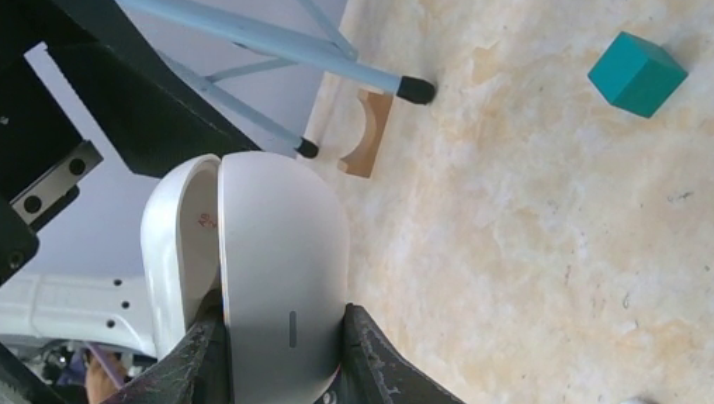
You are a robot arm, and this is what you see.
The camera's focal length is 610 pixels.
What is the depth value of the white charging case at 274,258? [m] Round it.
0.11 m
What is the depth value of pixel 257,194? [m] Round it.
0.11 m
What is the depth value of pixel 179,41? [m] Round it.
0.64 m
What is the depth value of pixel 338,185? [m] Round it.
0.63 m
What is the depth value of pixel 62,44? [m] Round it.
0.17 m
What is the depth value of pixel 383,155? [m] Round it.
0.55 m
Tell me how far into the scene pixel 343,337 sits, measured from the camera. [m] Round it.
0.13 m
